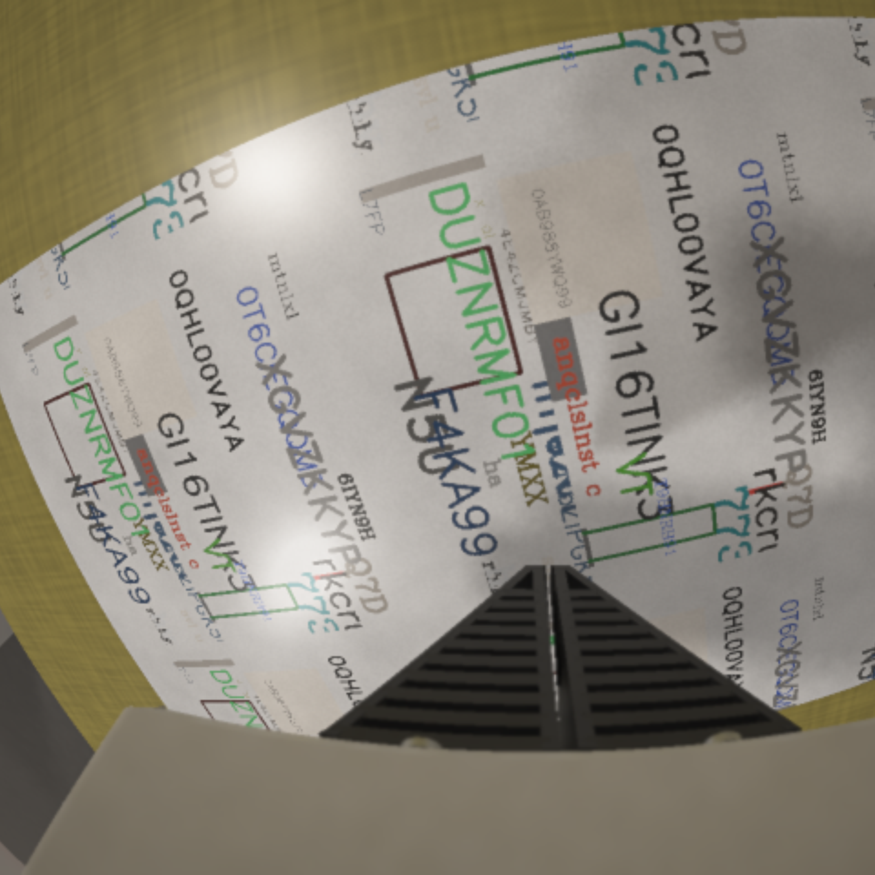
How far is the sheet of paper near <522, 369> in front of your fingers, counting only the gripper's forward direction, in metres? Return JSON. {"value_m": 0.03}
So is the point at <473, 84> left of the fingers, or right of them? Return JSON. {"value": "left"}
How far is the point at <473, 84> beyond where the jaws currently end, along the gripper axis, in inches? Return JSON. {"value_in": 1}
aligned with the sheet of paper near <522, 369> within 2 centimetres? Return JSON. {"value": false}
